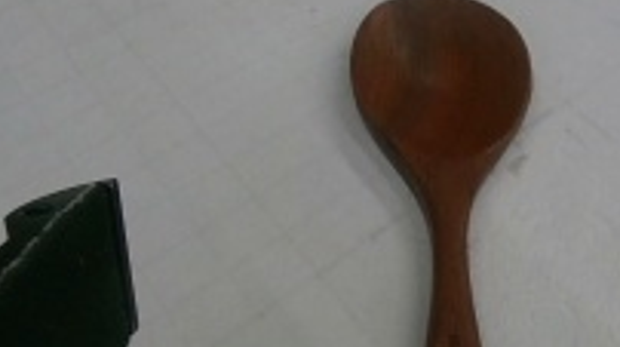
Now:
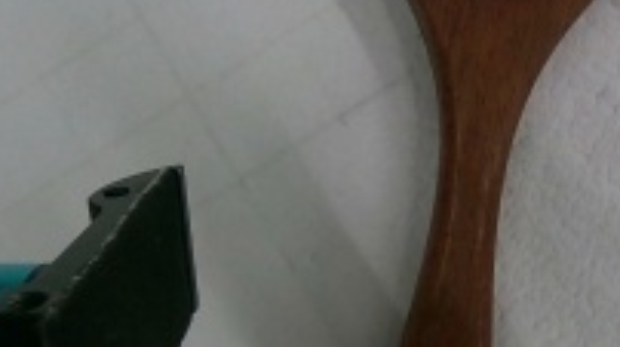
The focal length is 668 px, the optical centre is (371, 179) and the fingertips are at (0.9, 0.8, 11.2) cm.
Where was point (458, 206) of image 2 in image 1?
[446, 257]
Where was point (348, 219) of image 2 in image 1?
[383, 289]
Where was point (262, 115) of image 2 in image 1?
[327, 240]
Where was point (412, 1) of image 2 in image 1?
[403, 170]
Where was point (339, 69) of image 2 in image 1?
[368, 213]
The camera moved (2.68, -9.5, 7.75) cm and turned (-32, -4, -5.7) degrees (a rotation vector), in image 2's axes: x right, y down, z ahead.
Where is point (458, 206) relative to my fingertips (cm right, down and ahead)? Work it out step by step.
Match in image 1: (446, 257)
Lens distortion: small
Corrected for the turn = (446, 257) rotated by (32, 4, 5.7) degrees = (516, -127)
Shift in y = -127 - 206 = -333 px
Pixels from centre = -127 - 179 = -306 px
Depth = (focal length * move down - pixels from centre * move ahead) / shift = (668 * (-9.5) - (-306) * 7.75) / (-333) = (-6346 - (-2371.5)) / (-333) = -3974.5 / (-333) = 11.9 cm
Right of the camera = (x - centre x) * depth / focal length = (458 - 371) * 11.9 / 668 = 1.5 cm
Down from the camera = (y - centre y) * depth / focal length = (206 - 179) * 11.9 / 668 = 0.5 cm
From the fingertips = (right, down, depth) - fingertips = (1.5, 0.5, 11.9) - (0.9, 0.8, 11.2) = (0.6, -0.3, 0.7) cm
Would closing now pinch that exact spot? maybe
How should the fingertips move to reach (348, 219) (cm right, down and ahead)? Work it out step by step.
Match in image 1: (383, 289)
Lens distortion: small
Corrected for the turn = (383, 289) rotated by (32, 4, 5.7) degrees = (442, -96)
Shift in y = -96 - 219 = -315 px
Pixels from centre = -96 - 179 = -275 px
Depth = (focal length * move down - pixels from centre * move ahead) / shift = (668 * (-9.5) - (-275) * 7.75) / (-315) = (-6346 - (-2131.25)) / (-315) = -4214.75 / (-315) = 13.4 cm
Right of the camera = (x - centre x) * depth / focal length = (348 - 371) * 13.4 / 668 = -0.5 cm
Down from the camera = (y - centre y) * depth / focal length = (219 - 179) * 13.4 / 668 = 0.8 cm
From the fingertips = (right, down, depth) - fingertips = (-0.5, 0.8, 13.4) - (0.9, 0.8, 11.2) = (-1.4, 0.0, 2.2) cm
Would closing now pinch that exact spot? no
